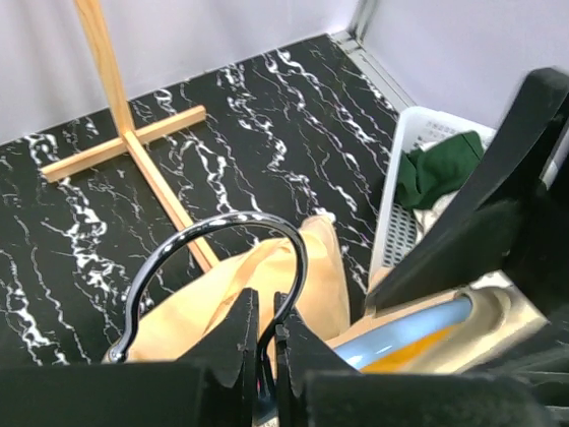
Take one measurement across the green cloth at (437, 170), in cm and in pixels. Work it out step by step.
True size ≈ 7.2 cm
Endpoints: (430, 149), (446, 195)
Apparent size = √((446 − 430)² + (195 − 149)²) = 49 px
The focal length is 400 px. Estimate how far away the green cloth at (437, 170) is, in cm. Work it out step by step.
Distance from the camera = focal length × true size / apparent size = 400 × 7.2 / 49 = 58.8 cm
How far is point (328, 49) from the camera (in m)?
0.80
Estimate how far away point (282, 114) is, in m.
0.72
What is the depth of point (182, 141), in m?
0.66
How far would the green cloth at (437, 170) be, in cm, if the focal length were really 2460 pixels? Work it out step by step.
Distance from the camera = focal length × true size / apparent size = 2460 × 7.2 / 49 = 361.5 cm
